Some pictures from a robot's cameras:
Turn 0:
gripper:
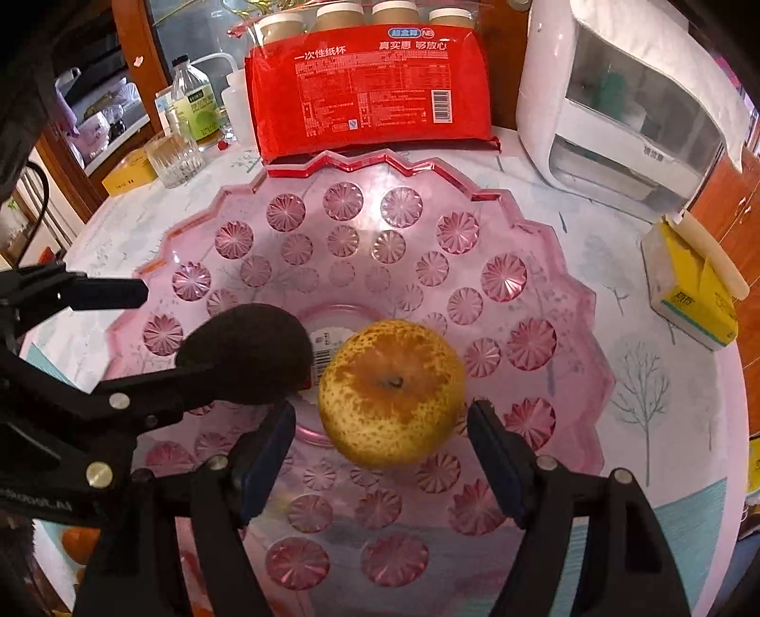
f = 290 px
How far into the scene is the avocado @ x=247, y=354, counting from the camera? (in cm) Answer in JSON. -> {"estimate_cm": 13.3}
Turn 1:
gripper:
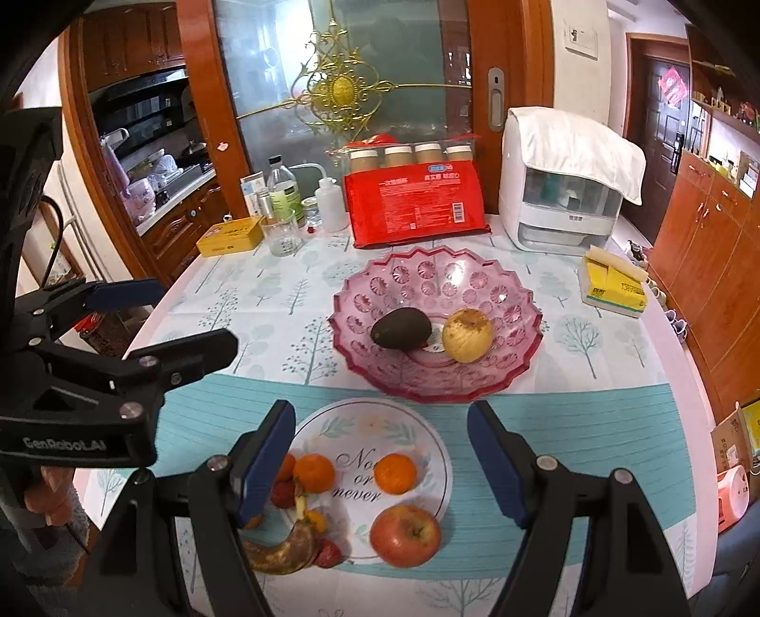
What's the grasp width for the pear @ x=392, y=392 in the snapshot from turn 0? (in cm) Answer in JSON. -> {"estimate_cm": 6.7}
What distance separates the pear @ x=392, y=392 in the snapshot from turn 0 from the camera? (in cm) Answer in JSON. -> {"estimate_cm": 11.0}
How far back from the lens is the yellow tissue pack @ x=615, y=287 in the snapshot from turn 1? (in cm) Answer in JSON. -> {"estimate_cm": 38.4}
